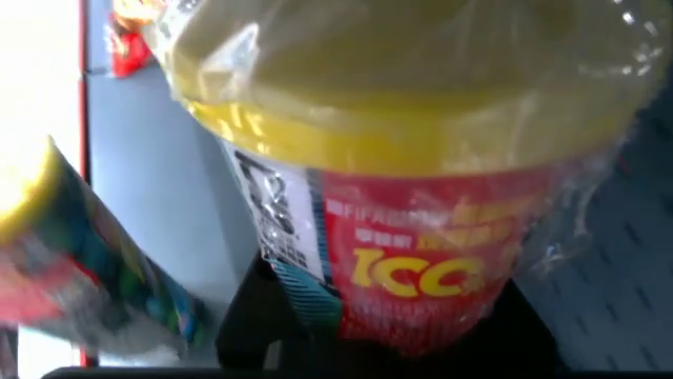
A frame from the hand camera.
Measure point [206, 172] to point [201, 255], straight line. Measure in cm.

~9.7 cm

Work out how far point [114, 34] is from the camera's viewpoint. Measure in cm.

~48.3 cm

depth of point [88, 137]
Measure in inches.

~15.2 in

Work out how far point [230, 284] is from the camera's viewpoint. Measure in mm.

~297 mm

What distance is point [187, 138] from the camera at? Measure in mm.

~393 mm

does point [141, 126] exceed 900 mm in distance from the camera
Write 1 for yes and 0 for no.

0

